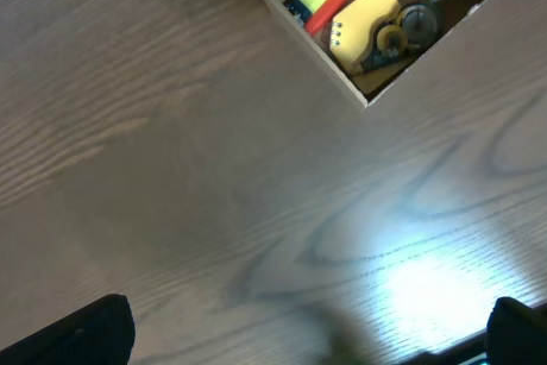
What is the Euclidean distance from the gripper fingertips to the yellow notepad at pixel 372,8?
Answer:
348 millimeters
What tool-frame translation puts the tip on the box at pixel 454,5?
Answer:
144 millimeters right / 61 millimeters up / 337 millimeters forward
